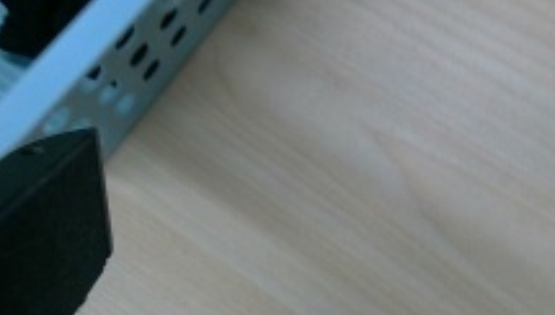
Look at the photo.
What distance is pixel (507, 293) from the camera at? Answer in centimetres. A rough figure will do. 19 cm
How much larger is the depth of pixel (40, 19) than that of pixel (60, 65)? Answer in centimetres. A rough figure will do. 7 cm
How far does pixel (127, 112) lie from the point of view of this shot? Answer in centimetres. A rough figure will do. 20 cm
What's the camera's distance to pixel (455, 127)? Answer in centimetres. A rough figure will do. 20 cm
